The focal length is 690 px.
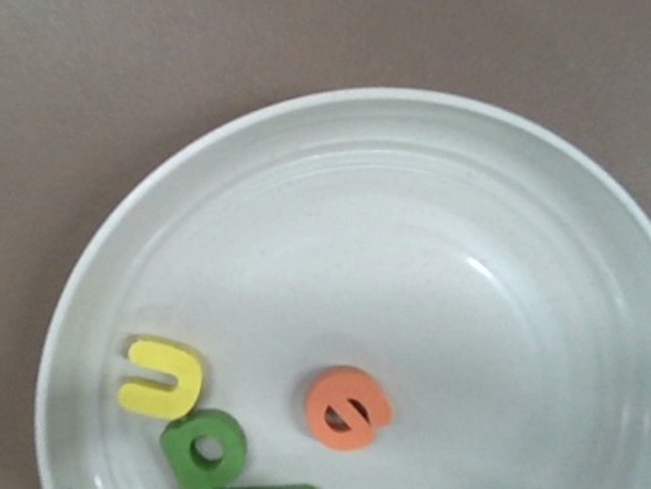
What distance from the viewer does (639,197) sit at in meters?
0.229

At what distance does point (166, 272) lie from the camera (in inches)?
8.12

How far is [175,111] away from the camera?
0.695 ft

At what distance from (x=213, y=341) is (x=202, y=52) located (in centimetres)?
8.9

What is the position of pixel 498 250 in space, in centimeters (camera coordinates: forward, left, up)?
(21.8, -5.3, -0.2)

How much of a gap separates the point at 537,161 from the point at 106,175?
0.424ft

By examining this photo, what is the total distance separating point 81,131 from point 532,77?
141 mm

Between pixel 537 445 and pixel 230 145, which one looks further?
pixel 537 445

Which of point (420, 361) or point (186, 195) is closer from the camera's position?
point (186, 195)

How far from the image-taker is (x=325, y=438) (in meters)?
0.214

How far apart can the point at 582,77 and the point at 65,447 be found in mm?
196

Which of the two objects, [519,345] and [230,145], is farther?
[519,345]

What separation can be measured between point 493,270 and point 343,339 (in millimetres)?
51

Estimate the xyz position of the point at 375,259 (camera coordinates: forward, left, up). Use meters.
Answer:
(0.216, -0.015, -0.005)

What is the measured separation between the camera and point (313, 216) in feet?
0.695

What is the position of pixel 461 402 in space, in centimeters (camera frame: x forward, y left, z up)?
(22.4, -4.3, -5.1)

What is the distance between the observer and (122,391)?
205 mm

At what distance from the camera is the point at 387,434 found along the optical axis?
0.224 metres

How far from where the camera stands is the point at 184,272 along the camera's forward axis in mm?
208

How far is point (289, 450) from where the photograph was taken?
22.2 cm
